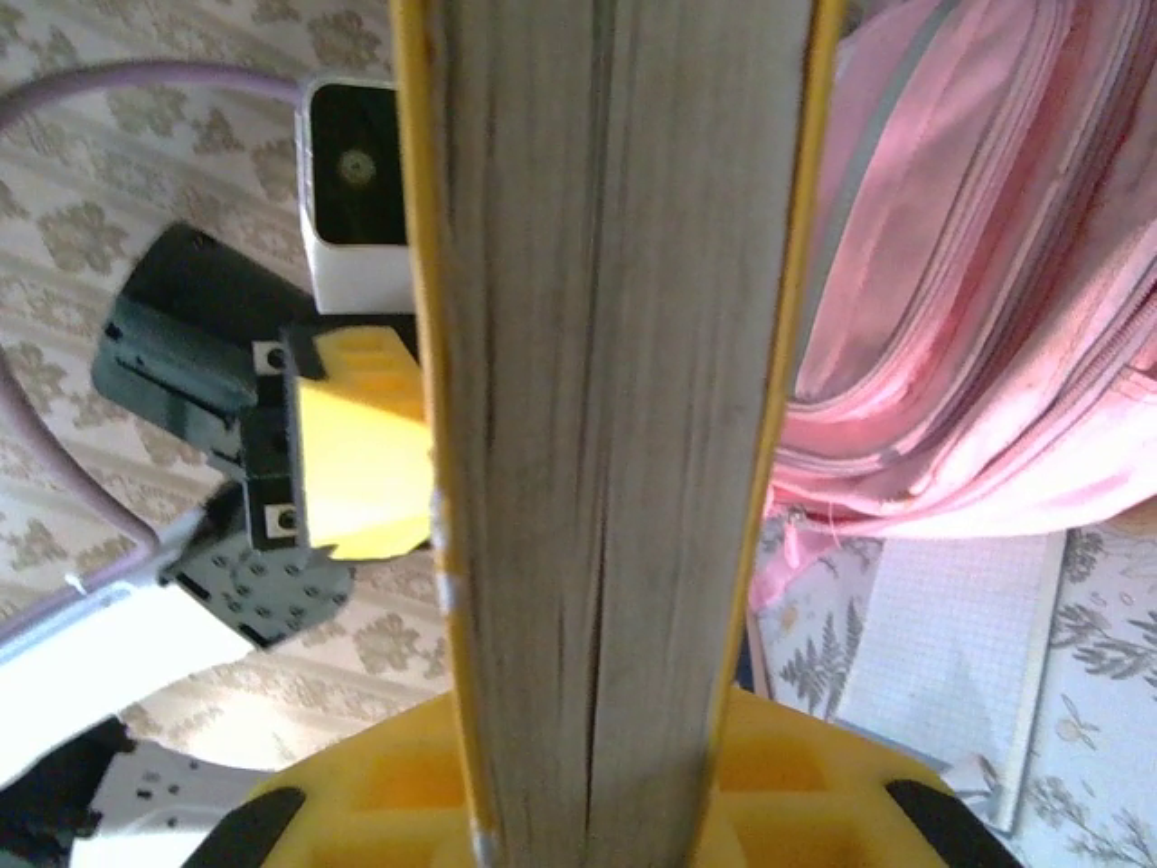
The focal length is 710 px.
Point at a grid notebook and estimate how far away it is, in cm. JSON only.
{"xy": [946, 673], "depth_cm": 32.7}
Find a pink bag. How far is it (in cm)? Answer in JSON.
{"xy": [978, 378], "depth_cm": 27.9}
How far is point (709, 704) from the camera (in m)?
0.055
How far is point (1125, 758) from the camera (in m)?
0.262
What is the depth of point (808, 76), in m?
0.044
